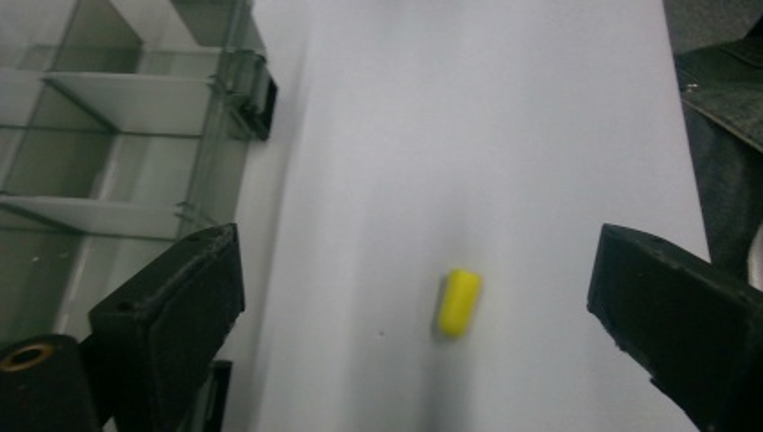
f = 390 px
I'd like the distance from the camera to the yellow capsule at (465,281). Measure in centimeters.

about 14.8 centimeters

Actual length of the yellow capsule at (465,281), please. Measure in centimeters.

about 2.5 centimeters

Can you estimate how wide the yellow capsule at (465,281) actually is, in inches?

about 0.5 inches

